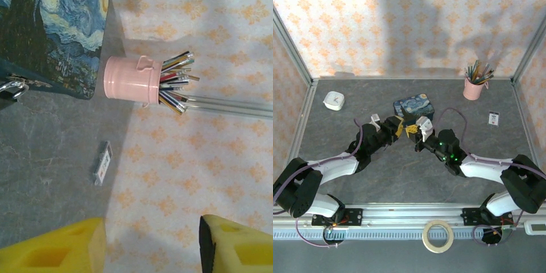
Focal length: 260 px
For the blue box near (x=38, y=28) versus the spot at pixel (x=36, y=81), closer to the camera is the blue box near (x=38, y=28).
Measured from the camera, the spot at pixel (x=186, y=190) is 748 millimeters away.
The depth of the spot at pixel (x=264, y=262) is 69 millimeters.
